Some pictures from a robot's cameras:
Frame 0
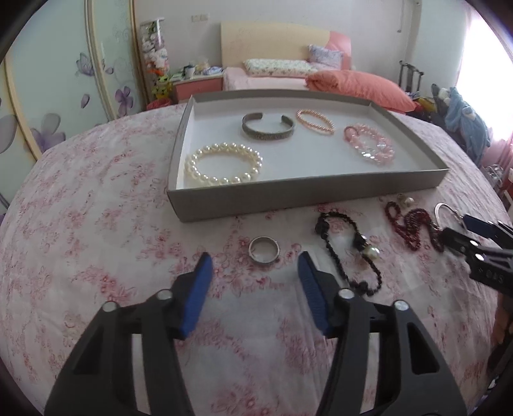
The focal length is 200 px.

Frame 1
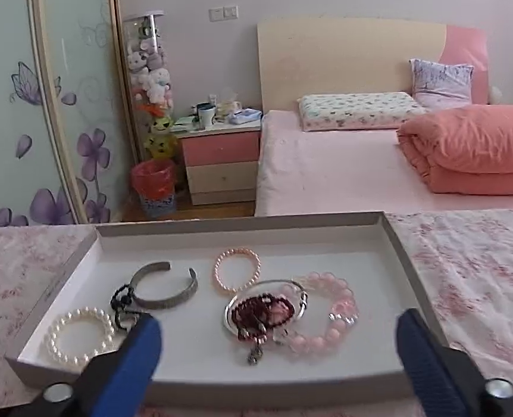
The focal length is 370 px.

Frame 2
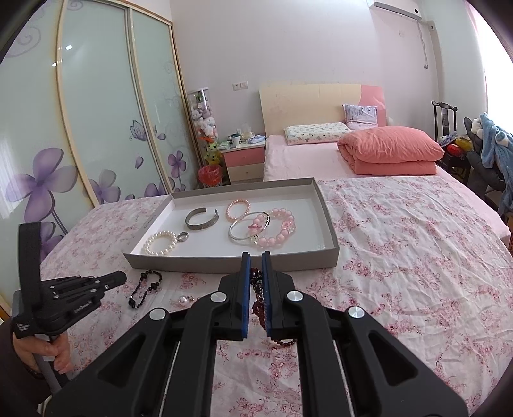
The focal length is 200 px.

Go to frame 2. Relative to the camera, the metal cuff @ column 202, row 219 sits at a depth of 375 mm.
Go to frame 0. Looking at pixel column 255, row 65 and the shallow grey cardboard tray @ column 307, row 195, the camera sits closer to the shallow grey cardboard tray @ column 307, row 195.
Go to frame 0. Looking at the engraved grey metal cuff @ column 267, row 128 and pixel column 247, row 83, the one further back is pixel column 247, row 83.
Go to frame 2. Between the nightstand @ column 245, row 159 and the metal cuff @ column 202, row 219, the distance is 1718 mm.
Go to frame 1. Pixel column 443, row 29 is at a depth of 1872 mm.
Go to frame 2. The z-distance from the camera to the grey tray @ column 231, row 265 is 239 mm.
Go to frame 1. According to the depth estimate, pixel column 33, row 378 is 222 mm from the camera.
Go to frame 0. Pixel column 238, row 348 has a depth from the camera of 92 mm.
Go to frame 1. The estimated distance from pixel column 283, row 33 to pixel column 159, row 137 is 948 mm.
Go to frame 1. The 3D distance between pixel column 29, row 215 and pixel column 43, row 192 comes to 146 mm.
